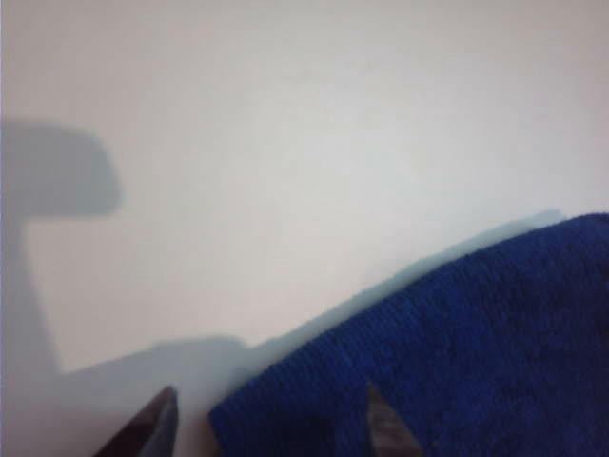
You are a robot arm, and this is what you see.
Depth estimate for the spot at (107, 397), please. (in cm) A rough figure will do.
approx. 12cm
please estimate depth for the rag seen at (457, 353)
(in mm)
approx. 137mm
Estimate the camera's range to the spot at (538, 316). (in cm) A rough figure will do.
approx. 14cm
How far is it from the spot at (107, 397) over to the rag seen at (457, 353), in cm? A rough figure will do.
approx. 10cm
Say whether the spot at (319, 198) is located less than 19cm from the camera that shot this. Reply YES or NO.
YES
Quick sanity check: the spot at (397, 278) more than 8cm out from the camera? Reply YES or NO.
YES
